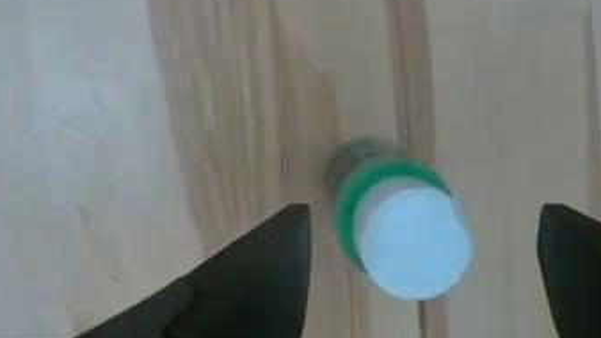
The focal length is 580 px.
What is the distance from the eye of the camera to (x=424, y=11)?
23.1cm

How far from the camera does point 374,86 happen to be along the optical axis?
0.769 feet

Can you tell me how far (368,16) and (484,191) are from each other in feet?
0.29

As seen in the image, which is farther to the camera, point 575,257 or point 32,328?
point 32,328

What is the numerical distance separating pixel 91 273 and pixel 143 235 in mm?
24

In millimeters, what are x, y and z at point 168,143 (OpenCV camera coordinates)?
(-51, -11, 236)

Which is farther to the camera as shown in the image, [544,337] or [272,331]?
[544,337]

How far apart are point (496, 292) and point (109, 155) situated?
0.561ft

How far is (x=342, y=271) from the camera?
0.24 metres

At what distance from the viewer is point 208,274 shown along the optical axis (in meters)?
0.08

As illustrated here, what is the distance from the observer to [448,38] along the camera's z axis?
232mm

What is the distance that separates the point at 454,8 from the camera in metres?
0.23

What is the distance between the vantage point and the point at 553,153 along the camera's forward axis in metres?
0.24

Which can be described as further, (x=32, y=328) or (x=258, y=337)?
(x=32, y=328)

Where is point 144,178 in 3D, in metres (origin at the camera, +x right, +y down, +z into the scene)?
(-0.060, 0.003, 0.238)

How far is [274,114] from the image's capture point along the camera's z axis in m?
0.23

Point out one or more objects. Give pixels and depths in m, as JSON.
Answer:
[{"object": "green bottle", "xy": [400, 226], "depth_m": 0.135}]

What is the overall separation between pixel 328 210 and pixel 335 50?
6.6 centimetres
